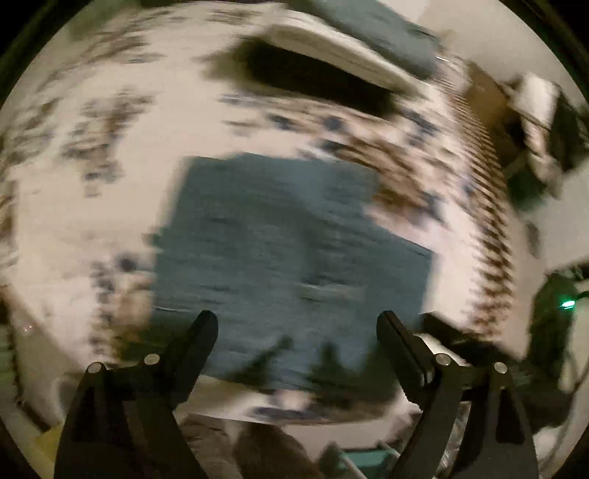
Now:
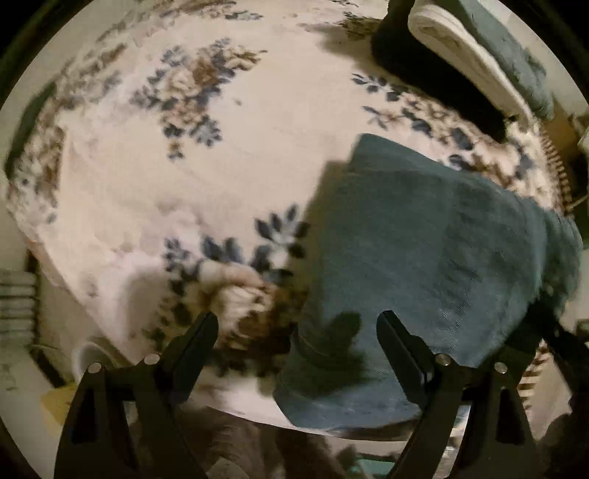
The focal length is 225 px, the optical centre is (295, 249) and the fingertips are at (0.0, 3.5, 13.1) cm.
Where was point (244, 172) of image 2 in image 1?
[142, 200]
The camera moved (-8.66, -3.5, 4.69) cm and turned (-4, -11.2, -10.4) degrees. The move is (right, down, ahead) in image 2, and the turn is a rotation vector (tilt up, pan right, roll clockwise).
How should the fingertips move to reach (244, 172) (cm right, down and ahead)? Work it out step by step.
Match in image 1: (142, 200)
Lens distortion: too large to triangulate
Depth by eye: about 22.4 cm
Right of the camera: about -5.4 cm
Down from the camera: about -8.1 cm
Offset = (right, down, depth) - fingertips = (-5.4, -8.1, 22.4) - (0.0, 3.5, 13.1) = (-5.4, -11.6, 9.3) cm
Between the fingers? no
